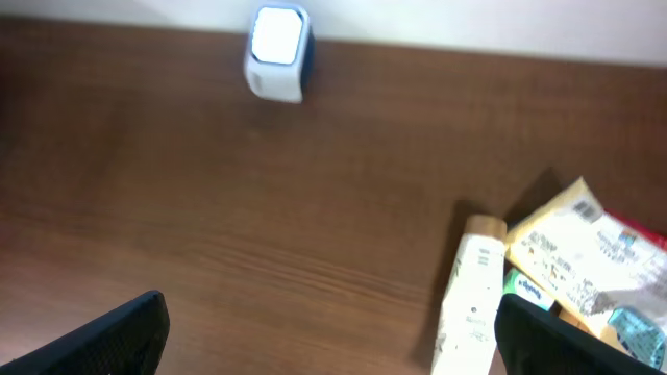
Determine whether the point at (x=619, y=53) is positioned at a distance of less than 200 millimetres from the camera. Reply YES or NO.
NO.

Give an estimate of the distance between the point at (x=253, y=327) and the point at (x=161, y=99). In millimetres, please.
432 millimetres.

What distance separates the point at (x=459, y=317) from the camera in millimetres?
374 millimetres.

How far into the scene is the point at (x=515, y=269), counting from the camera in millimetres?
406 millimetres.

